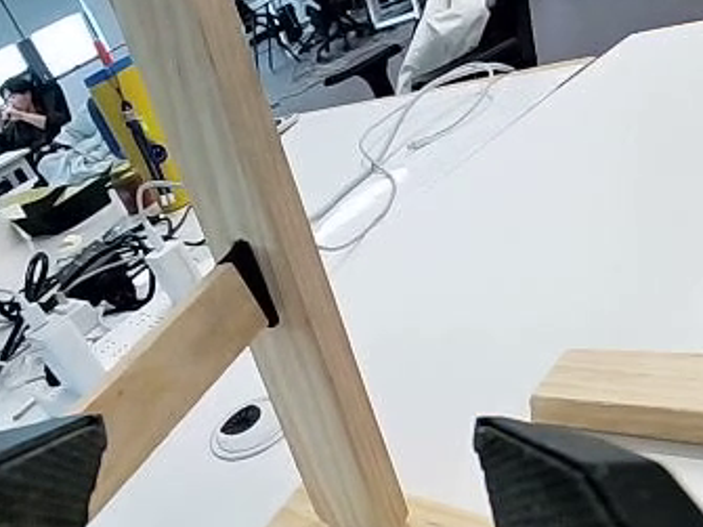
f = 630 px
Q1. In this picture, how far from the camera is the surface at (338,475)? Don't use digits.
A1. twenty-three centimetres

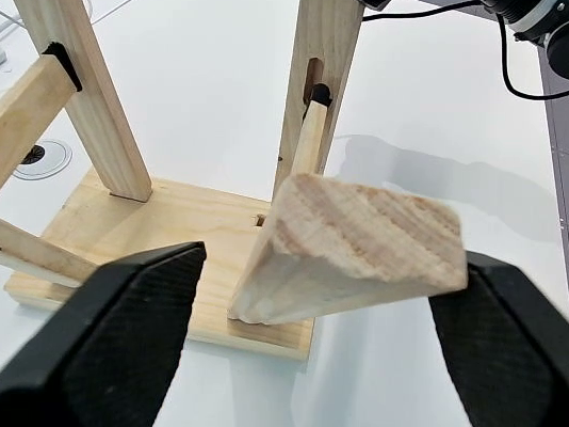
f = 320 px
Q2. In this picture, how far from the camera is the surface at (373,135)? Don't use digits.
A2. forty-one centimetres

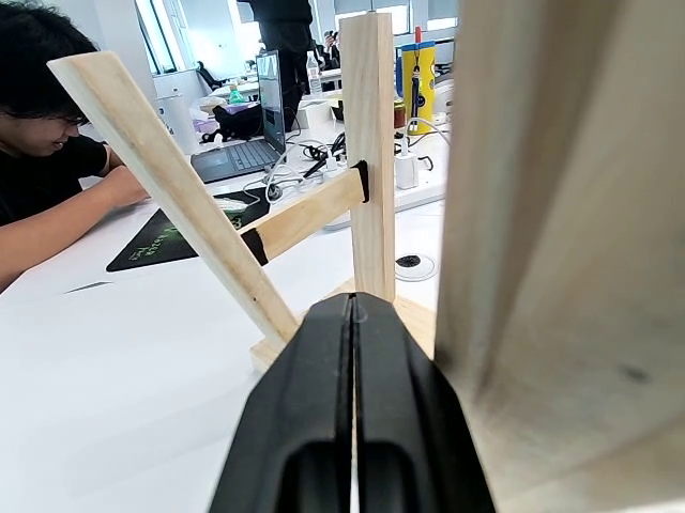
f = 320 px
Q3. In this picture, how far from the camera is the surface at (603,21)? Don't use digits.
A3. four centimetres

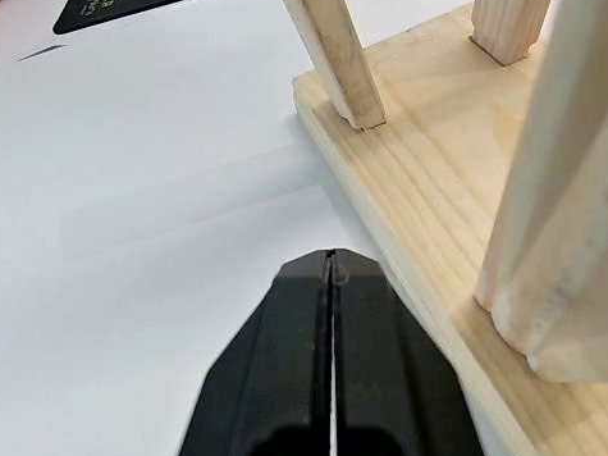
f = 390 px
Q4. In this picture, how far from the camera is the surface at (118,423)? Don't use digits.
A4. seventeen centimetres

